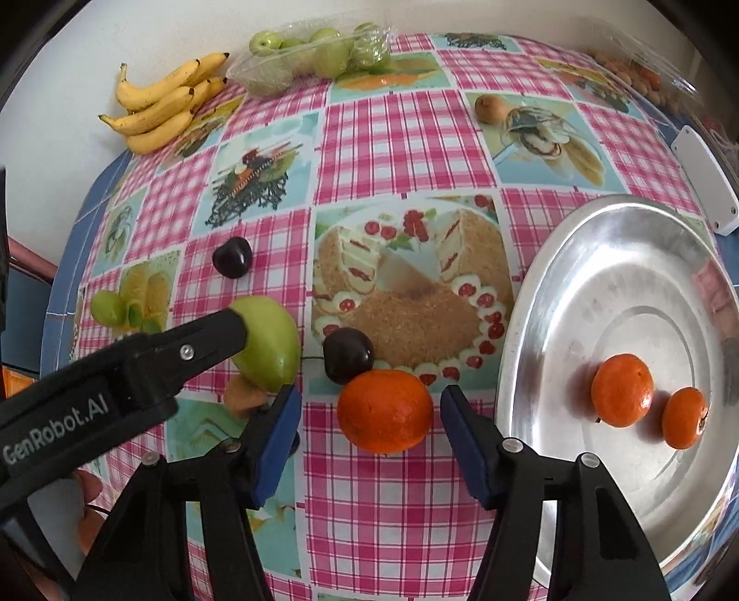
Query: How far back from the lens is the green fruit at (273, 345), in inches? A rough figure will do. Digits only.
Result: 5
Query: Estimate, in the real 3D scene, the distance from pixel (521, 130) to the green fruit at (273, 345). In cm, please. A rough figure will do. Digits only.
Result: 23
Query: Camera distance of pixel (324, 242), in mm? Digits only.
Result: 169
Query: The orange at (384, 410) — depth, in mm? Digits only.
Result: 102
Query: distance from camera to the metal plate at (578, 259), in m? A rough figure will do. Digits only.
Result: 0.12
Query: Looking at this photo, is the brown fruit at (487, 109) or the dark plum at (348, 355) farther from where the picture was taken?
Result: brown fruit
